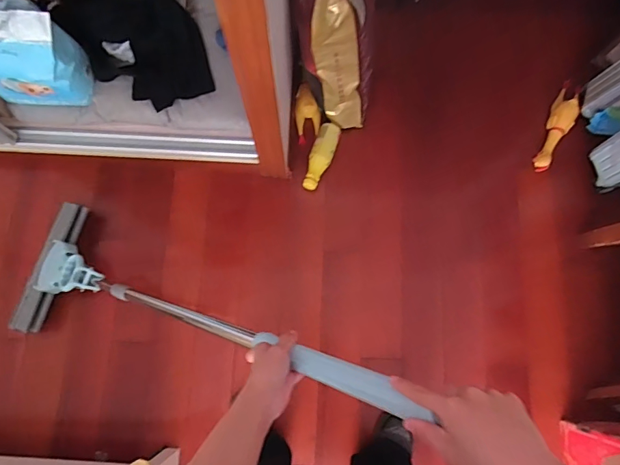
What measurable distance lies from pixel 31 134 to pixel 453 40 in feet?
4.71

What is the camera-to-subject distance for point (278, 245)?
133.8 centimetres

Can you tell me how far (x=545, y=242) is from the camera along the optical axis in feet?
4.38

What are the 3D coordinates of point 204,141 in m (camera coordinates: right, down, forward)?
(-0.324, -0.279, 1.307)

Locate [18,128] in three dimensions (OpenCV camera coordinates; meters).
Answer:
(-0.897, -0.319, 1.316)

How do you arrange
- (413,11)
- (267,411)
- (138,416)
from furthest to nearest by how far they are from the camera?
(413,11), (138,416), (267,411)

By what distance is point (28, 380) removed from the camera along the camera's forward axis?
1.26m

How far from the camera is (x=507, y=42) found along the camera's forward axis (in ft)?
4.67

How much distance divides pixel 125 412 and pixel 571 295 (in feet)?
4.50

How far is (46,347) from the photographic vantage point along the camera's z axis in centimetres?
126.7

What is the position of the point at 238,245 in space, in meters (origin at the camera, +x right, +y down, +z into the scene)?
(-0.228, 0.040, 1.356)

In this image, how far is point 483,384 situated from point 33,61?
59.10 inches

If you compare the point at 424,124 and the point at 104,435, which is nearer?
the point at 104,435

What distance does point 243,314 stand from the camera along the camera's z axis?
1336mm

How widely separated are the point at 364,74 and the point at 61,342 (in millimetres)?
1178

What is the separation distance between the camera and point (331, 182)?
4.490 ft

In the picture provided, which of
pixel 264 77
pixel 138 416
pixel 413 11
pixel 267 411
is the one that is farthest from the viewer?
pixel 413 11

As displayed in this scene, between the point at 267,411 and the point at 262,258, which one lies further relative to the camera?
the point at 262,258

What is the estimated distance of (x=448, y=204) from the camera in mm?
1406

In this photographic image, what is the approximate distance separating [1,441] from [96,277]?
69.2cm

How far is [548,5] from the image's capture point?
134.7cm

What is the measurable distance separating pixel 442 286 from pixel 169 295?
860 millimetres
